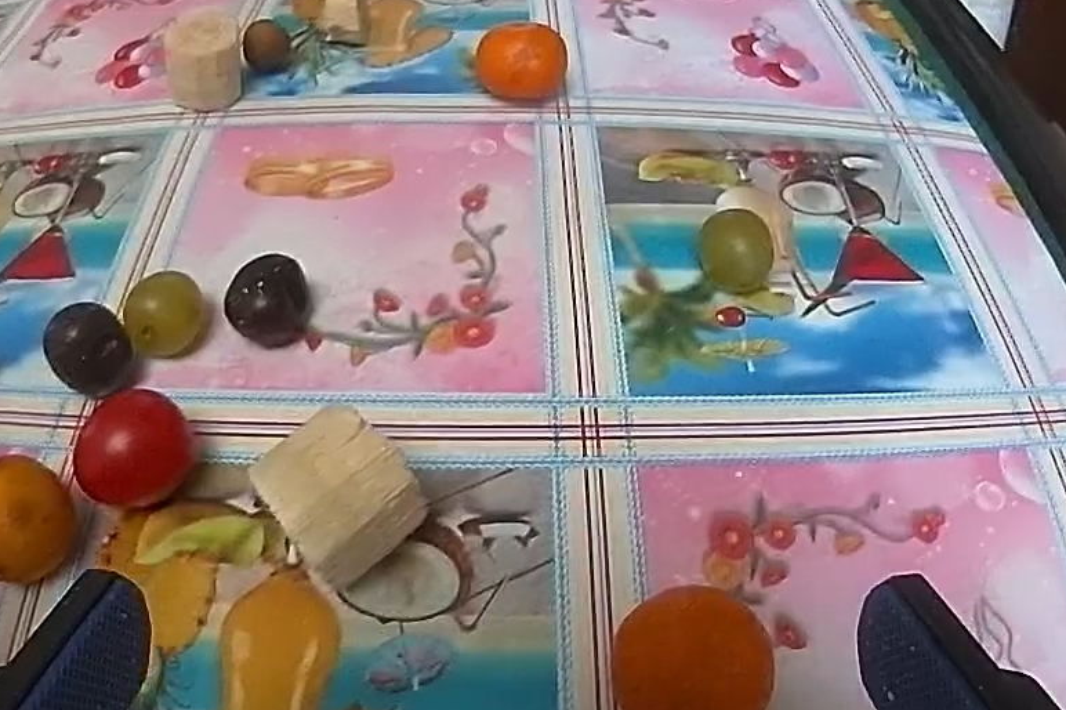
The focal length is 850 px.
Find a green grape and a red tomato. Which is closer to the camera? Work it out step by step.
Green grape: pixel (163, 312), depth ≈ 22.9 cm
Red tomato: pixel (133, 446), depth ≈ 18.9 cm
Comparison: 18.9 < 22.9
Closer to the camera: red tomato
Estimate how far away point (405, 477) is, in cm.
18.0
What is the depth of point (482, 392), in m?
0.232
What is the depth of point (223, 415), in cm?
22.6
